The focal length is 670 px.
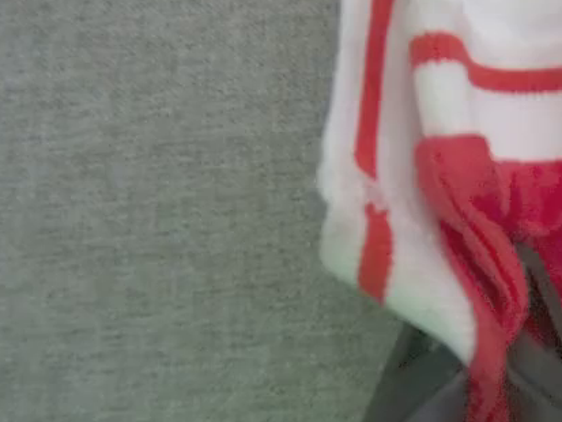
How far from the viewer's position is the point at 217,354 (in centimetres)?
11.0

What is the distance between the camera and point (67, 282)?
0.122 metres

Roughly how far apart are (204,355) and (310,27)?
0.191 ft

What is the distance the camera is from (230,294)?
112 mm

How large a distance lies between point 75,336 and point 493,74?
7.9 cm

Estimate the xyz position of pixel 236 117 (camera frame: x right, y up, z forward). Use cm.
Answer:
(-0.7, 1.6, 11.9)

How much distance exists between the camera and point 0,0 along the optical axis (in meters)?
0.142

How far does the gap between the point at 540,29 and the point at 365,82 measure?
0.029 m

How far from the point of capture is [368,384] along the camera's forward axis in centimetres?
10.1

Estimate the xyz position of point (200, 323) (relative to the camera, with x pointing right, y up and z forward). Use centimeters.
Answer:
(-1.2, -1.8, 11.2)

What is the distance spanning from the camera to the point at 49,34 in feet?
0.446

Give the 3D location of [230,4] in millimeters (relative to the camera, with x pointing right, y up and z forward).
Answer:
(-8, 37, 126)

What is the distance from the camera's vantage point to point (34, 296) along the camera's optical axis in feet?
0.404

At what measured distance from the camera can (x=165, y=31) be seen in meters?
0.128

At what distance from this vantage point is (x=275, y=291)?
10.9cm

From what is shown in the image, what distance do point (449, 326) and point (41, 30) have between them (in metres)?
0.098
